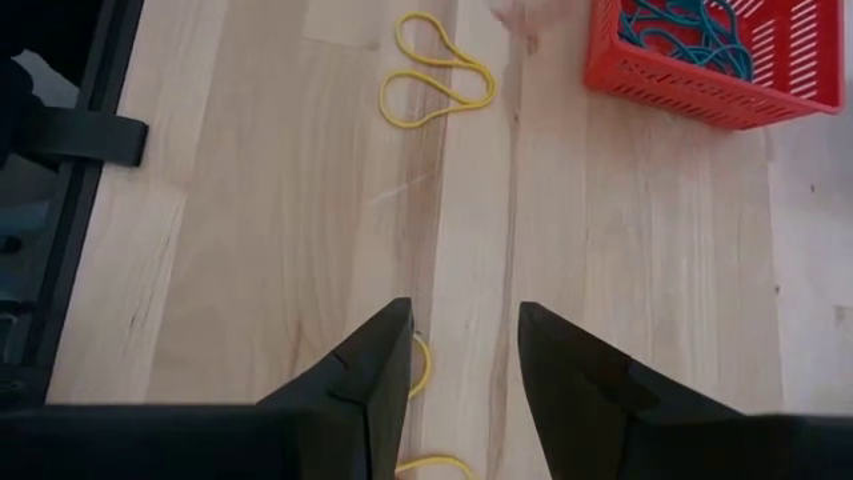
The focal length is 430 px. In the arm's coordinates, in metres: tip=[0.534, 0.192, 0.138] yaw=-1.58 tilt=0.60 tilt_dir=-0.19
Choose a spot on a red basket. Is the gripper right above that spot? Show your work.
Red basket: at (789, 28)
Where the gripper would land: (417, 330)
Offset right in the picture ≈ 0.247 m
Offset up in the picture ≈ 0.198 m
Picture right, in the arm's axes = (cos(yaw), sin(yaw)) = (cos(-1.58), sin(-1.58)) = (-0.009, -1.000)
Picture up, in the arm's axes = (-sin(yaw), cos(yaw)) = (1.000, -0.009)
Move = offset right · picture right + offset up · picture up = 0.247 · (-0.009, -1.000) + 0.198 · (1.000, -0.009) = (0.196, -0.249) m
Goal = tip + move = (0.534, 0.192) + (0.196, -0.249) = (0.730, -0.057) m
Distance to move = √(0.196² + (-0.249)²) = 0.317 m
Lined up (within 0.02 m)? 0.317 ≥ 0.02, so no
